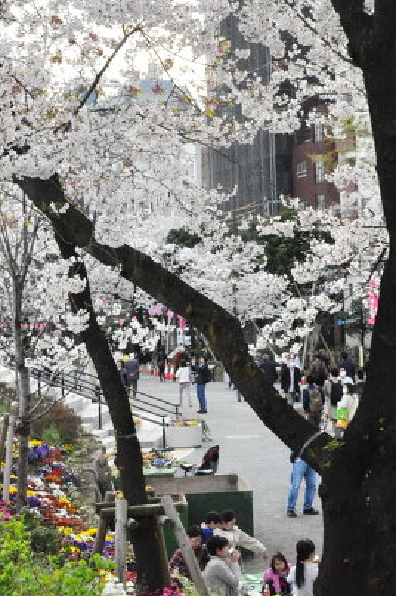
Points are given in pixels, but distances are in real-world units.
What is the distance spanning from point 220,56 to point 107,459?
29.4ft

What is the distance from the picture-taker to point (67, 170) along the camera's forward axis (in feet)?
34.6

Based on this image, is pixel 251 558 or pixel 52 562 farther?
pixel 251 558

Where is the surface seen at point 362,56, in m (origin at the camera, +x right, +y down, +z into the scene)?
(1.05, -1.54, 7.62)

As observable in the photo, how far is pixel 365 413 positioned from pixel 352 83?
23.2ft

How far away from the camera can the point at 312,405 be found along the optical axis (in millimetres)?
25606

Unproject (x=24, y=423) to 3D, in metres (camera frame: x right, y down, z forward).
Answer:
(-1.95, 1.40, 13.97)

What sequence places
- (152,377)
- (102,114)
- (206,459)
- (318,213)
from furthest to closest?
(152,377) > (318,213) > (206,459) > (102,114)

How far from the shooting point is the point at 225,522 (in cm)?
1454

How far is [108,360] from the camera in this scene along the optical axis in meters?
11.6

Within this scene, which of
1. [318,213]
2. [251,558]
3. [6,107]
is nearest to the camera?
[6,107]

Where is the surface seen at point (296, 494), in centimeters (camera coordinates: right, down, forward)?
(159, 315, 1987)

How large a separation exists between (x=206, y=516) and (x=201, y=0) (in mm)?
8520

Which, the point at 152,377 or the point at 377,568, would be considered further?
the point at 152,377

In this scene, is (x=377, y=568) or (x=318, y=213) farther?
(x=318, y=213)

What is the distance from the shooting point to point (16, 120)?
9207 mm

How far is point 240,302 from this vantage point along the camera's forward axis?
4425cm

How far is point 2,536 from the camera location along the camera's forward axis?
33.0 ft

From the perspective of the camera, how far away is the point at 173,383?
5031 cm

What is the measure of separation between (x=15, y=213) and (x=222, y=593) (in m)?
5.36

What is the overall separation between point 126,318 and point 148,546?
2477 cm

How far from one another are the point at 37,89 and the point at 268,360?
101 ft

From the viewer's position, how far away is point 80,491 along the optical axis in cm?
2080
